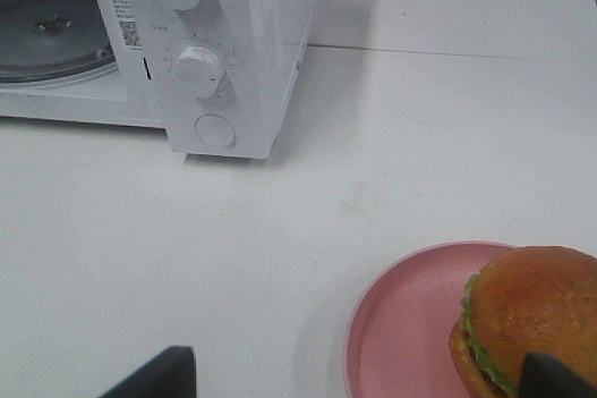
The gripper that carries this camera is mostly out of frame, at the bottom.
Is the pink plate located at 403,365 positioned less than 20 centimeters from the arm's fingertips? No
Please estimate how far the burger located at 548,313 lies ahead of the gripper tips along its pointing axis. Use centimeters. Around 16.5 centimeters
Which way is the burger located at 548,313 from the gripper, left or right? Right
